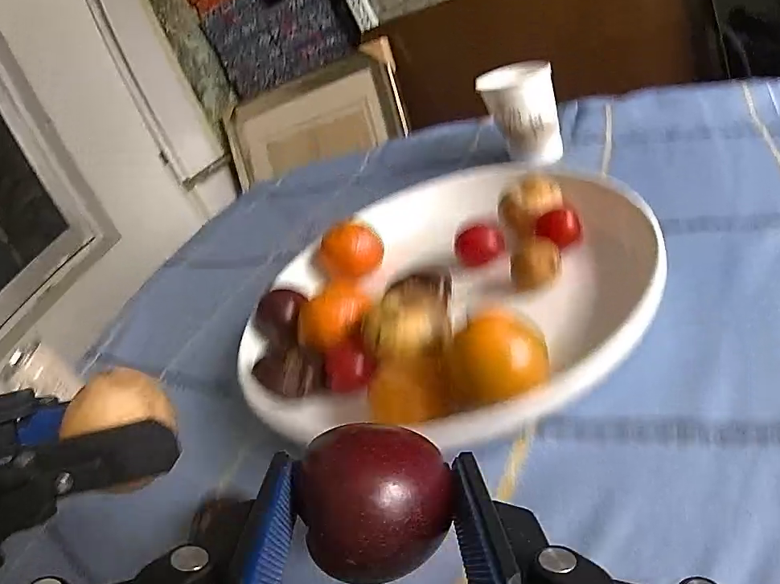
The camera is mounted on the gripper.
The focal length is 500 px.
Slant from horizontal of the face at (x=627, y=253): 42 degrees
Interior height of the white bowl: 1.4 inches
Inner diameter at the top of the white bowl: 9.6 inches
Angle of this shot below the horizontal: 31 degrees
